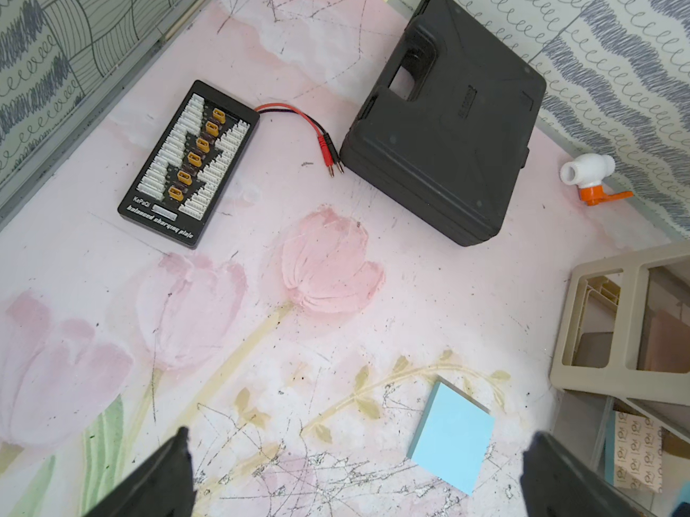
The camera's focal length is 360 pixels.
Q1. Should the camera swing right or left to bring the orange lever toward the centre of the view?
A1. right

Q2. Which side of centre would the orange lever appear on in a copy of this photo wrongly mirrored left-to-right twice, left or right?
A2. right

